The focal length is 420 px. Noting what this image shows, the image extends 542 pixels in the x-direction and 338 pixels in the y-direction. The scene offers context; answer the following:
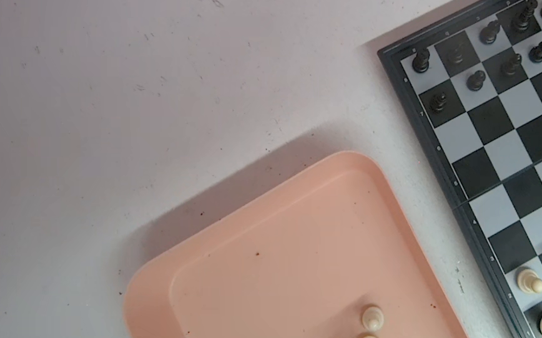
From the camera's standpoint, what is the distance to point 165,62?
369mm

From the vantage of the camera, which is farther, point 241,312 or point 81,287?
point 81,287

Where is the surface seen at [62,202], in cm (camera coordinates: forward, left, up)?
(37.7, 14.6, -2.2)

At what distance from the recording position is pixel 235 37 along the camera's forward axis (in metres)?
0.357

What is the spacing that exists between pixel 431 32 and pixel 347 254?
0.170 metres

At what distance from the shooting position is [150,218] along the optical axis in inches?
14.12

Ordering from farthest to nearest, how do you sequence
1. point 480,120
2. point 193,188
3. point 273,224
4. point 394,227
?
1. point 193,188
2. point 273,224
3. point 394,227
4. point 480,120

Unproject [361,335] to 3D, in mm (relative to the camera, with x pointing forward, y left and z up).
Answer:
(307, -67, -114)

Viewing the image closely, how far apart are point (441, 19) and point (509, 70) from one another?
74 mm

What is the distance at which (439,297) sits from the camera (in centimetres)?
28.2

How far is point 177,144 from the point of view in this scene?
1.180 feet

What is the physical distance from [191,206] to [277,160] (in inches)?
2.81

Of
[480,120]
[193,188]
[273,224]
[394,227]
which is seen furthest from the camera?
[193,188]

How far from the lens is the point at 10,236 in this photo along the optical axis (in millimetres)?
384

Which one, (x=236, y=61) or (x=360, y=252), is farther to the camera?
(x=236, y=61)

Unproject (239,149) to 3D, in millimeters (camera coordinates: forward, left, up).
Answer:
(347, 20, 15)

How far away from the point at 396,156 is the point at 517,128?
95mm

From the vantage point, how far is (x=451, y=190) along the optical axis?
0.280 meters

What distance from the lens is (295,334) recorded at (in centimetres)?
32.0

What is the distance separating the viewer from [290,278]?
325 millimetres

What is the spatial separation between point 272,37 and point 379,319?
22.1cm

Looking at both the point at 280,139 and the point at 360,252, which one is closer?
the point at 360,252

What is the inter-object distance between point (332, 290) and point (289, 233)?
2.01 inches
